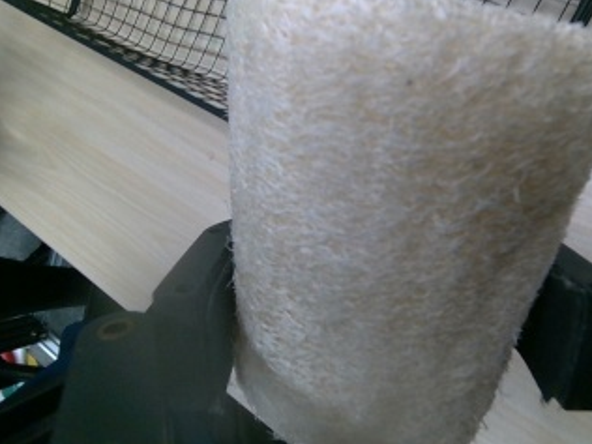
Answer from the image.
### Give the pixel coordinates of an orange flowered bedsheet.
The camera can't see the orange flowered bedsheet from here.

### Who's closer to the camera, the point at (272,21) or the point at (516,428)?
The point at (272,21).

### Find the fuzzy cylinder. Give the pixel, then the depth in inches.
(405,212), 1.7 inches

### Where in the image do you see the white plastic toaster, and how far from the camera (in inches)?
This image doesn't seem to have a white plastic toaster in it.

